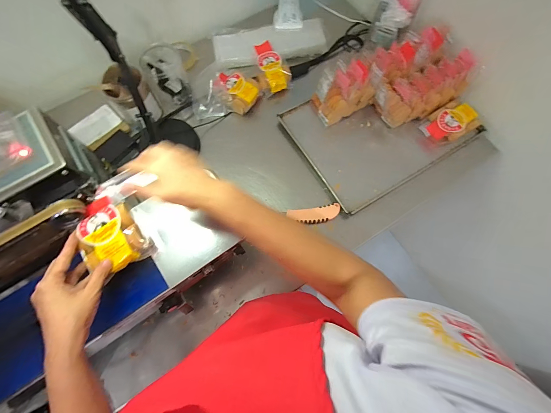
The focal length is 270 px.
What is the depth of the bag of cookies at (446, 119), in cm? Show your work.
Edges: (423, 133), (475, 110)
Physical span ≈ 14.0 cm
Span in pixels = √((475 - 423)² + (133 - 110)²) = 57 px
Depth = focal length × physical span / span in pixels = 270 × 14.0 / 57 = 66.3 cm
